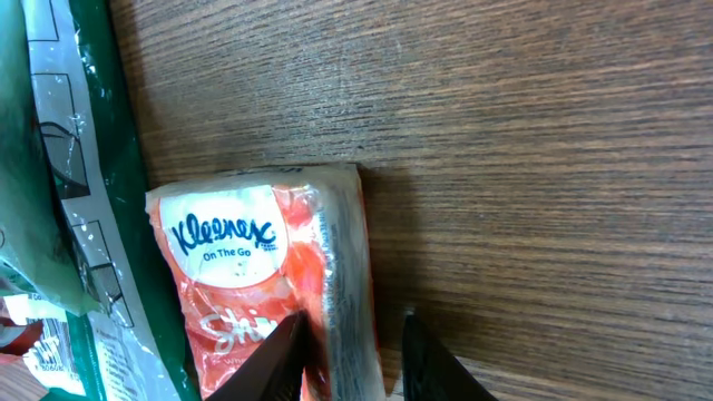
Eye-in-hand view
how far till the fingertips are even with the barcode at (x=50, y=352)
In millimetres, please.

That'd be 60 millimetres.

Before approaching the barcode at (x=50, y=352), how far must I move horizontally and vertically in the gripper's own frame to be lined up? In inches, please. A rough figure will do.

Go 6 inches to the left and 3 inches down.

